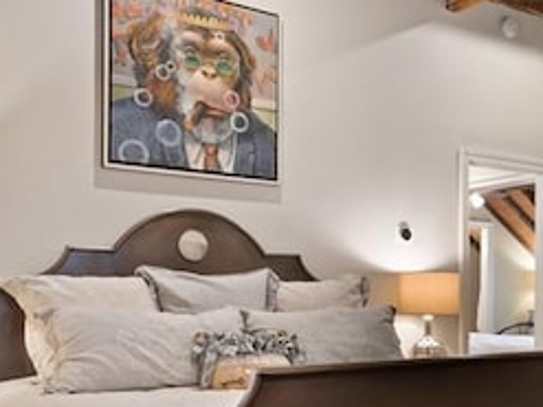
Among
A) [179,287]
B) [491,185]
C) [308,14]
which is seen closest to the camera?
[179,287]

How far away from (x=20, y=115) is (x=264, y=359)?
5.46ft

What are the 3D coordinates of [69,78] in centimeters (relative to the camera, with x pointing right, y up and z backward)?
(-95, 58, -393)

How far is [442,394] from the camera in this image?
6.70 feet

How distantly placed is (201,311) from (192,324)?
0.98 ft

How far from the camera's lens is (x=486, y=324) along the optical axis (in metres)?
10.1

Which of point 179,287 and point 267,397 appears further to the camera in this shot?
point 179,287

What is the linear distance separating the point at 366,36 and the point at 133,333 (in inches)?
102

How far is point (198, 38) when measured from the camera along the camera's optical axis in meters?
4.22

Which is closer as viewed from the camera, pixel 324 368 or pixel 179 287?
pixel 324 368

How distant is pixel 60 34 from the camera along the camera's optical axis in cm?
393

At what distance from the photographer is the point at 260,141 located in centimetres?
433

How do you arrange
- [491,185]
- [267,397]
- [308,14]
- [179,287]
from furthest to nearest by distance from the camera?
[491,185] → [308,14] → [179,287] → [267,397]

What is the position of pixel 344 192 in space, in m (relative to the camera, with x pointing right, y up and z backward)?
(0.45, 0.06, -4.63)

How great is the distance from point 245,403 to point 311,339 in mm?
1671

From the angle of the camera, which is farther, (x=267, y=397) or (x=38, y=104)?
(x=38, y=104)

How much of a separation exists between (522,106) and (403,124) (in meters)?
1.10

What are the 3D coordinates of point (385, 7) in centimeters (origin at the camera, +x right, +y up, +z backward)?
(75, 123, -494)

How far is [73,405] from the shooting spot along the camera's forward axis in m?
2.64

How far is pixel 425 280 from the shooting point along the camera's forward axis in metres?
4.43

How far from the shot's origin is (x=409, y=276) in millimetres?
4499

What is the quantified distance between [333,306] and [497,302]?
6762mm

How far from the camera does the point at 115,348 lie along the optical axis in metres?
3.09
